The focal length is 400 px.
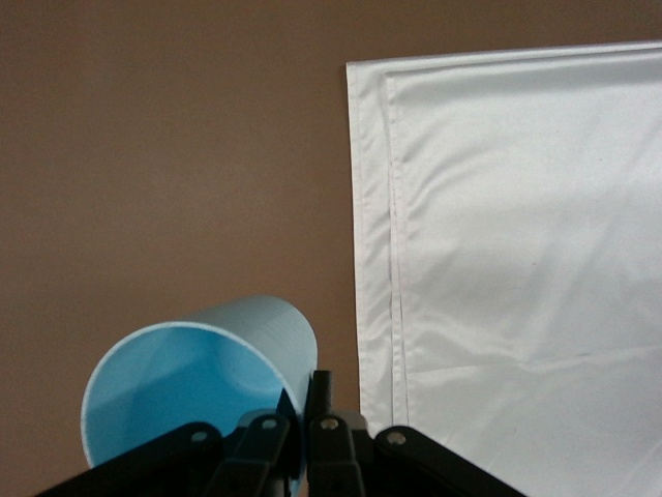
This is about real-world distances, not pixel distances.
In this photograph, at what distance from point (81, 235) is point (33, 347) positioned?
159 millimetres

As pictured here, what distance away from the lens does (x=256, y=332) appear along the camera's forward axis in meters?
0.139

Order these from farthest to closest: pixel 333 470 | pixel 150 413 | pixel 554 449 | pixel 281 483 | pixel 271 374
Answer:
pixel 554 449, pixel 271 374, pixel 150 413, pixel 281 483, pixel 333 470

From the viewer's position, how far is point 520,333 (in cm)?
48.8

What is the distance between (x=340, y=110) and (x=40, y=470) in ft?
1.965

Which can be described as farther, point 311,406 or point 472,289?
point 472,289

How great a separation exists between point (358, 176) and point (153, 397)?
353mm

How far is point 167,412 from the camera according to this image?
0.176 m

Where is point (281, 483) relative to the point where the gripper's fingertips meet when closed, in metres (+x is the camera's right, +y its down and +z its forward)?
(-0.004, 0.003, -0.052)

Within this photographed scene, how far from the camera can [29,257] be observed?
490 millimetres

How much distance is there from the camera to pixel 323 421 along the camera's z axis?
0.391 ft

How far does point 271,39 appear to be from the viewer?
1.494 ft

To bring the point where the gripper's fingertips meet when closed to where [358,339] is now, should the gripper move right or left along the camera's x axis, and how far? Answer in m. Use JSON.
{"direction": "right", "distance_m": 0.040}

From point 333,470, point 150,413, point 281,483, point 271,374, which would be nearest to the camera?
point 333,470

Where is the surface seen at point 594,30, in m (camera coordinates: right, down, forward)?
(0.292, -0.250, 0.446)

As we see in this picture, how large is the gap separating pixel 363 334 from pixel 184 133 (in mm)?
322

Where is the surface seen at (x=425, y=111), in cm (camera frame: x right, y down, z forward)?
(10.5, -16.2, 45.8)

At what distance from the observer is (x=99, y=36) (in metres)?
0.458

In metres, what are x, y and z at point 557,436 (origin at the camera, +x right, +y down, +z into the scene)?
(0.282, 0.232, 0.503)

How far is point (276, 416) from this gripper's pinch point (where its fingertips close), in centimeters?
4.6

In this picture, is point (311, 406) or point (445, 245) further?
point (445, 245)

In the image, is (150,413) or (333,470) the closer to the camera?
(333,470)

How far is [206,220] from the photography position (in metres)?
0.482

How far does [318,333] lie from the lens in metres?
0.495

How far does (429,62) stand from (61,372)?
0.589 meters

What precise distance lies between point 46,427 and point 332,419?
571mm

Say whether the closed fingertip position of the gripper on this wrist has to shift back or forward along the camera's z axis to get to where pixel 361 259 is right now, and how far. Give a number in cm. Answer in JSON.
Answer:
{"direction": "forward", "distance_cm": 31.8}
